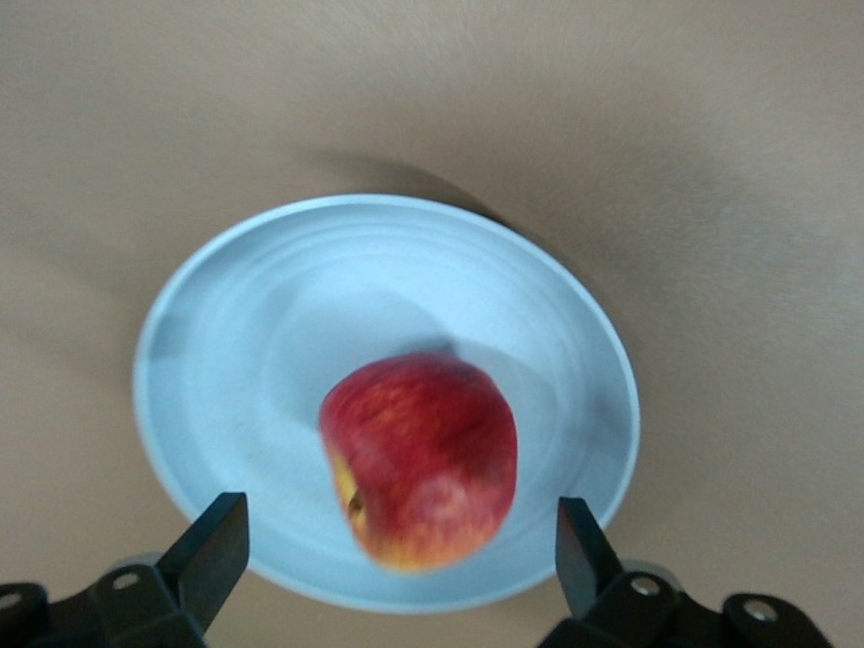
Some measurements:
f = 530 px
### I need to know whether the apple is too wide for fingers that open to 9 centimetres. Is it? (Y/N)
N.

### To get the apple to the light blue plate @ 316,289, which way does it have to go in the frame: down or up?
Up.

